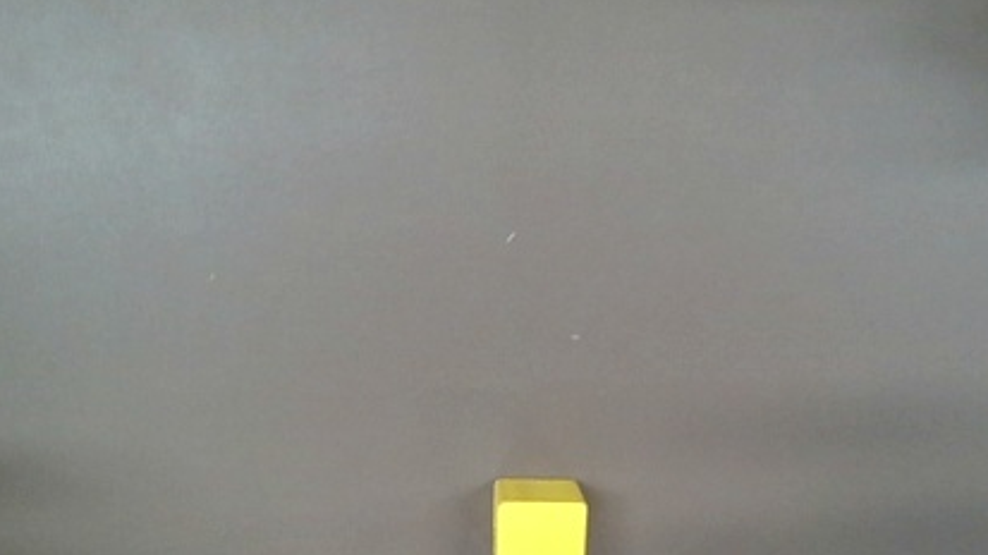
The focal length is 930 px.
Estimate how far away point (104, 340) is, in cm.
53.8
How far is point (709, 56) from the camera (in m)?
0.507
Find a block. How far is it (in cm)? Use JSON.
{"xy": [537, 537], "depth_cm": 51.6}
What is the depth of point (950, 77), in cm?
51.0
